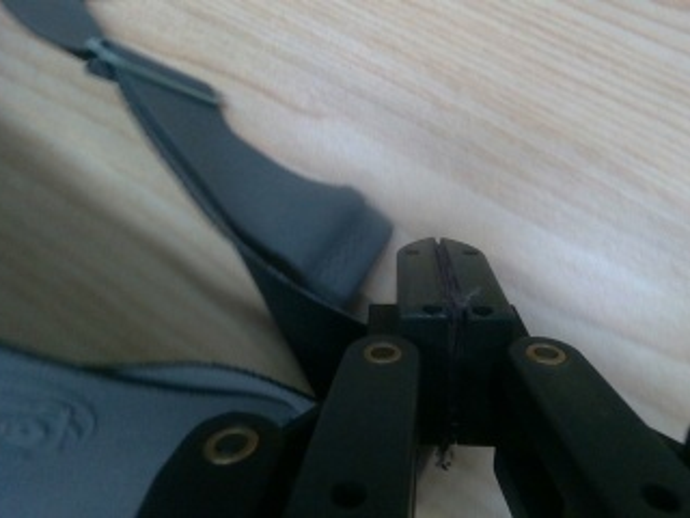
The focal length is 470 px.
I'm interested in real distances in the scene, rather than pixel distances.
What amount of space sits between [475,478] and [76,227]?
4.69 inches

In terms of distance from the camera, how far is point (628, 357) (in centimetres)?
11.5

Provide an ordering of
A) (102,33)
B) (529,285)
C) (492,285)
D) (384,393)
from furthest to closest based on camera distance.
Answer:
(102,33)
(529,285)
(492,285)
(384,393)

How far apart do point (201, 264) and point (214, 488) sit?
0.081 meters

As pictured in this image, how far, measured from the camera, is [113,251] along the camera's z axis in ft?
0.417

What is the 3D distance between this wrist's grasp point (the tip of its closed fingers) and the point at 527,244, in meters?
0.034

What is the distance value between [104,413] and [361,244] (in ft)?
0.218

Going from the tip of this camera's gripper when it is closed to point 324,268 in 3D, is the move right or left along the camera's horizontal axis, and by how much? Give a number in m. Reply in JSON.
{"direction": "left", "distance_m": 0.024}

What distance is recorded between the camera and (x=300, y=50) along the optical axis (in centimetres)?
13.8

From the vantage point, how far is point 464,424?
0.079 metres

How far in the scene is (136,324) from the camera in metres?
0.122

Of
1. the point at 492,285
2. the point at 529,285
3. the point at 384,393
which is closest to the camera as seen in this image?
the point at 384,393

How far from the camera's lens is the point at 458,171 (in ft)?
0.420

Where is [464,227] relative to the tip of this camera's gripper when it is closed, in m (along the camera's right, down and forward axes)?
(0.013, -0.015, 0.014)

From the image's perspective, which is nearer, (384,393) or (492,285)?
(384,393)

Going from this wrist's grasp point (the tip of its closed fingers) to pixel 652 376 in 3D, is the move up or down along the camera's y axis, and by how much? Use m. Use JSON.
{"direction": "down", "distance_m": 0.024}

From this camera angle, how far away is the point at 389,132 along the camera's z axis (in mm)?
131

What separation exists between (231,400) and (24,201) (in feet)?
0.275

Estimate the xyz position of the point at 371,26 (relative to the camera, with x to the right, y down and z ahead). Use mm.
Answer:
(8, -69, 139)

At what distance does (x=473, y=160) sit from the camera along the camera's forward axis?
12.9 centimetres

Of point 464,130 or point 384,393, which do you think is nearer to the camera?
point 384,393

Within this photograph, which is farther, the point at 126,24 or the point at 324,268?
the point at 126,24

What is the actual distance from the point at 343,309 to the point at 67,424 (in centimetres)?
5.7

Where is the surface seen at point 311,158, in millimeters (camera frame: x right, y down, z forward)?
(-9, -28, 130)

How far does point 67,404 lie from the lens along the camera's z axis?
95 millimetres

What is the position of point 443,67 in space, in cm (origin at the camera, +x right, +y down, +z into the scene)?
(2.9, -5.6, 13.5)

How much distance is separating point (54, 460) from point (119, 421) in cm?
1.4
